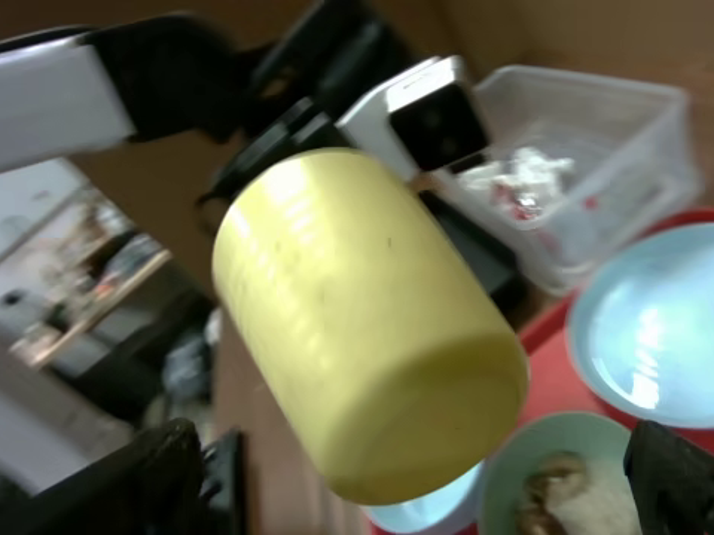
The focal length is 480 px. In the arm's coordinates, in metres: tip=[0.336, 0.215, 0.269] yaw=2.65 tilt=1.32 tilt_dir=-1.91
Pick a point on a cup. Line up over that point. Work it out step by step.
Cup: pixel (368, 320)
Going straight down, the gripper lands: below the picture
Gap right in the picture ≈ -0.002 m
Gap up in the picture ≈ 0.022 m
Picture right, in the arm's axes = (cos(yaw), sin(yaw)) = (cos(2.65), sin(2.65)) = (-0.882, 0.472)
Picture up, in the arm's axes = (-sin(yaw), cos(yaw)) = (-0.472, -0.882)
Move = gap right * picture right + gap up * picture up = -0.002 * (-0.882, 0.472) + 0.022 * (-0.472, -0.882) = (-0.009, -0.020) m
New position = tip + move = (0.336, 0.215) + (-0.009, -0.020) = (0.327, 0.195) m
Length of the move = sqrt((-0.009)^2 + (-0.020)^2) = 0.022 m
Lined up before moving (within 0.02 m)? 0.022 >= 0.02, so no
